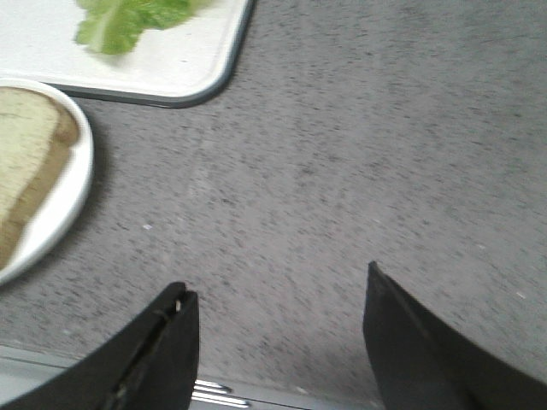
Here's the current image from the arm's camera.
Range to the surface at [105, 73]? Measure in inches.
14.1
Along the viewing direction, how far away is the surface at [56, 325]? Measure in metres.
0.259
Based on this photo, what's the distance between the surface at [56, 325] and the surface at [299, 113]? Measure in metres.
0.224
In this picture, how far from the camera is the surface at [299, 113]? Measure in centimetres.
33.4
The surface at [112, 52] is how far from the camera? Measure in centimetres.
36.0
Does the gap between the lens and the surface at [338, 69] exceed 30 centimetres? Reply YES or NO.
YES.
